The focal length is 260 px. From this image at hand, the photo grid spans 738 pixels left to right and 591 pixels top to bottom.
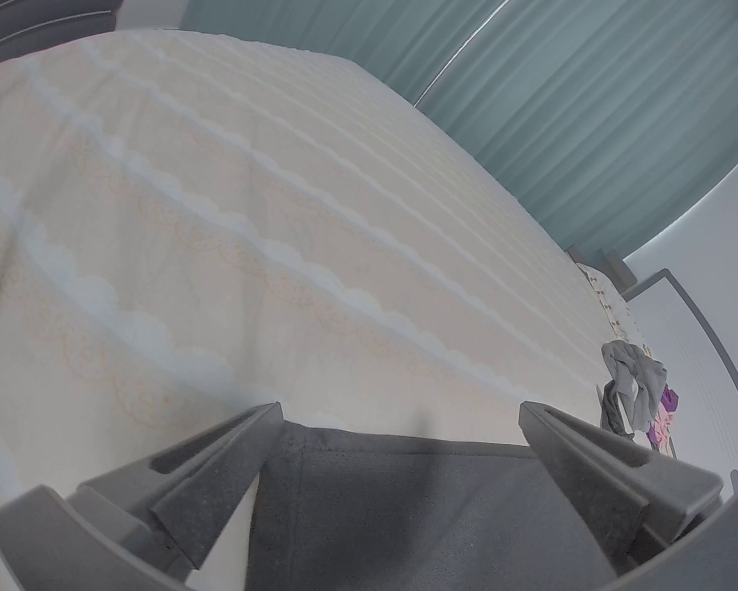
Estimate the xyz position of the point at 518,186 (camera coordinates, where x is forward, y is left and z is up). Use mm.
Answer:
(1230, -829, 614)

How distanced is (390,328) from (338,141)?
24.5 centimetres

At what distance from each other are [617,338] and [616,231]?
3.247ft

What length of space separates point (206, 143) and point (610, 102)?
170.2 centimetres

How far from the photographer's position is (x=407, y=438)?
126 mm

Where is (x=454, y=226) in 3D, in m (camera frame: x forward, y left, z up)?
(0.325, -0.112, 0.092)

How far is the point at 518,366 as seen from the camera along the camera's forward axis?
0.739 ft

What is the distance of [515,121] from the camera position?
1.014 metres

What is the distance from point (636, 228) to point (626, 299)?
1.662 ft

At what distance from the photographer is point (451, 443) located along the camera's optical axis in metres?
0.138

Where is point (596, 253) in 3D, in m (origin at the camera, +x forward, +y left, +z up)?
(1.378, -1.582, 0.282)

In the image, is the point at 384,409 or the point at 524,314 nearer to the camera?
the point at 384,409

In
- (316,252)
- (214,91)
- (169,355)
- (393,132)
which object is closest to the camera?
(169,355)

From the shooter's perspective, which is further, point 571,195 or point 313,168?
point 571,195

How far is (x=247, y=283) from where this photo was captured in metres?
0.127

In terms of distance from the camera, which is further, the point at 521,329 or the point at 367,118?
the point at 367,118

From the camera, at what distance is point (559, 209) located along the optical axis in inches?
49.30

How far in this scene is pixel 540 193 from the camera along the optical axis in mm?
1219

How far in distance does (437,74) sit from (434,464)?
145.9 cm

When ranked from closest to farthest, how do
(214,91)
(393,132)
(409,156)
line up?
(214,91) < (409,156) < (393,132)

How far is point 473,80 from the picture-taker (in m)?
0.943

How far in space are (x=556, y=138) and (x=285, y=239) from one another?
153.6cm

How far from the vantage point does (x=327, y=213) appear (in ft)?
0.637
